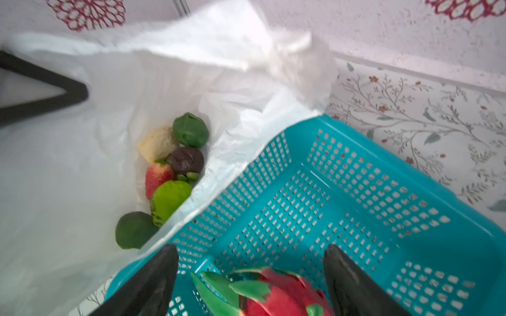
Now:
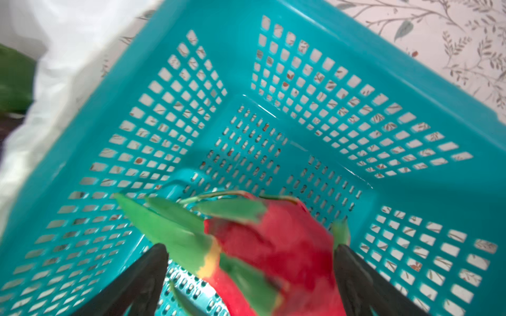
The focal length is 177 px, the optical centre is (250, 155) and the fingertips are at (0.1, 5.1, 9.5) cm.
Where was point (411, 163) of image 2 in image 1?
[418, 223]
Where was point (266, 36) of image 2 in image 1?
[320, 136]
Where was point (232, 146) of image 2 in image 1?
[290, 194]
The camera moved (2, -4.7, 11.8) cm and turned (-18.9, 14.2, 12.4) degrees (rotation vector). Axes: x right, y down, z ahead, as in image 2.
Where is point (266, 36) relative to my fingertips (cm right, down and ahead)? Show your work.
Same point in image 1: (320, 136)
Lens distortion: small, but non-square pixels can throw off triangulation
Estimated depth ≈ 12.9 cm
Right of the camera ≈ 1.2 cm
Down from the camera ≈ -8.1 cm
From the fingertips = (right, down, depth) - fingertips = (1.2, -8.1, 12.9) - (0.1, 5.1, 9.5) = (1.1, -13.2, 3.4) cm
If I closed now, would that point be between the fingertips? no
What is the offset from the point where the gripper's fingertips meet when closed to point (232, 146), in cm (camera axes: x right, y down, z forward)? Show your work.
Same point in image 1: (290, 194)
Lens distortion: small, but non-square pixels can throw off triangulation
Estimated depth ≈ 20.3 cm
Right of the camera = (x - centre x) * depth / focal length = (232 - 250) * 20.3 / 177 = -2.1 cm
Down from the camera = (y - centre y) * depth / focal length = (146 - 155) * 20.3 / 177 = -1.0 cm
From the fingertips = (right, down, depth) - fingertips = (-2.1, -1.0, 20.3) - (0.1, 5.1, 9.5) = (-2.2, -6.1, 10.8) cm
If I closed now, would that point be between the fingertips? no
